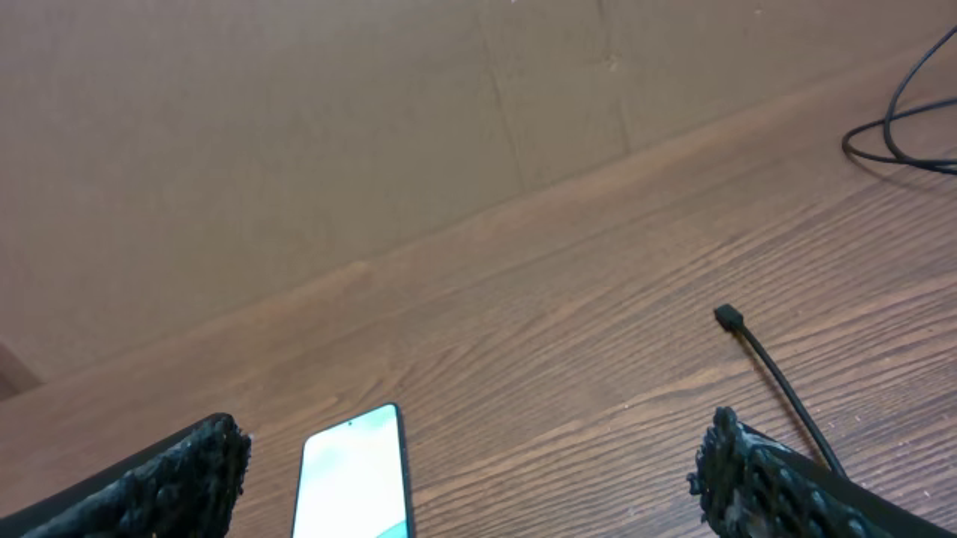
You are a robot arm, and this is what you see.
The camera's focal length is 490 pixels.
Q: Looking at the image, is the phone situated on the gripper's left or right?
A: left
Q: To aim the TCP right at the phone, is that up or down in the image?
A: down
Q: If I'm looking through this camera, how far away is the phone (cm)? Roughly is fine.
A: 30
